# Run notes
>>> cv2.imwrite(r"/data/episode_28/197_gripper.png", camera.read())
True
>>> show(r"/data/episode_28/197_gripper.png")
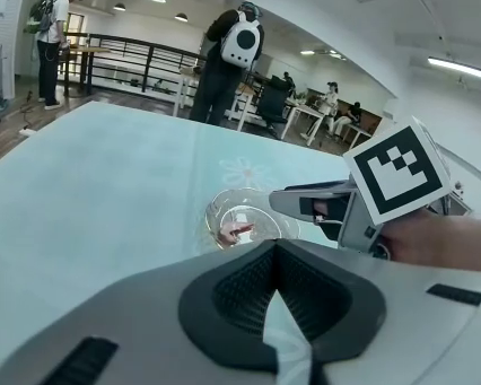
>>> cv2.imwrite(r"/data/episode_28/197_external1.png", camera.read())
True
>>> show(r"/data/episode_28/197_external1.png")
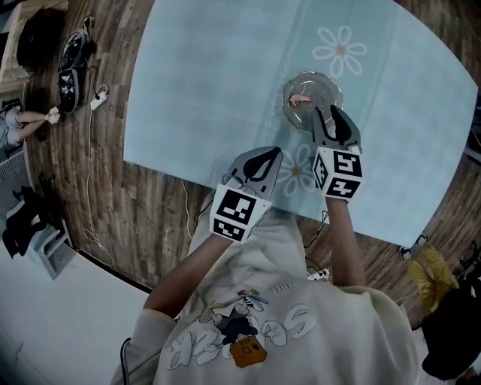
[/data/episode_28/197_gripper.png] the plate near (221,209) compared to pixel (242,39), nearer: the plate near (221,209)
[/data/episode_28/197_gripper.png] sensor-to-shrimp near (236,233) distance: 27.5 cm
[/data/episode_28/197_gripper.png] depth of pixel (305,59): 451.2 cm
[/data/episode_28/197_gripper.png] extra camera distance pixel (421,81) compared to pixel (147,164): 183.4 cm
